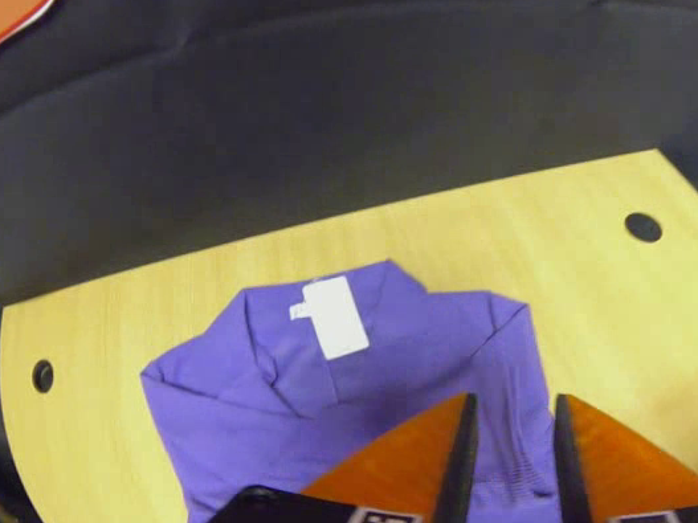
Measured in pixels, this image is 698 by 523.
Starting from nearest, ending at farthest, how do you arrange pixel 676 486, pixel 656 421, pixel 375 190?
pixel 676 486, pixel 656 421, pixel 375 190

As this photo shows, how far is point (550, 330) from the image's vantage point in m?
0.42

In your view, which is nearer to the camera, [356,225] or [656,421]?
[656,421]

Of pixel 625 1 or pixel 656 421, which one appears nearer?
pixel 625 1

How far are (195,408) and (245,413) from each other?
6.8cm

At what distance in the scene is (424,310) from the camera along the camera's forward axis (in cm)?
46.0

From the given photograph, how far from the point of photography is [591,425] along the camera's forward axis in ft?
0.34

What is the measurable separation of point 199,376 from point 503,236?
0.42 meters

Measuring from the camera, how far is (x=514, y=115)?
0.41 metres

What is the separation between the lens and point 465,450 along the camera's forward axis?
11.4 centimetres

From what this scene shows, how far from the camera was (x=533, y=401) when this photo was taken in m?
0.37

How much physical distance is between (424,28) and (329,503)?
0.34 meters

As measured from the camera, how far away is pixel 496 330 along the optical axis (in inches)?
16.65

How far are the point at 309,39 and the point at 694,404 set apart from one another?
0.55m

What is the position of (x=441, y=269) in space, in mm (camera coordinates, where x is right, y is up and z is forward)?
(110, -11, 494)

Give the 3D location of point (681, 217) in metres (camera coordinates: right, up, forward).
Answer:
(0.467, 0.070, 0.464)

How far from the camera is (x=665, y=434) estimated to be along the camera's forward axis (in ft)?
1.03

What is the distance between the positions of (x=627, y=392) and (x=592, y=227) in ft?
0.84

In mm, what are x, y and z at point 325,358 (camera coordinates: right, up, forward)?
(-31, -116, 451)

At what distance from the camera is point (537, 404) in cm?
36.4

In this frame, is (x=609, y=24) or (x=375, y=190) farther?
(x=375, y=190)

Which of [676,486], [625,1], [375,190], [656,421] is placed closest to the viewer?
[676,486]

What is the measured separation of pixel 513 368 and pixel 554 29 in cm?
37.1
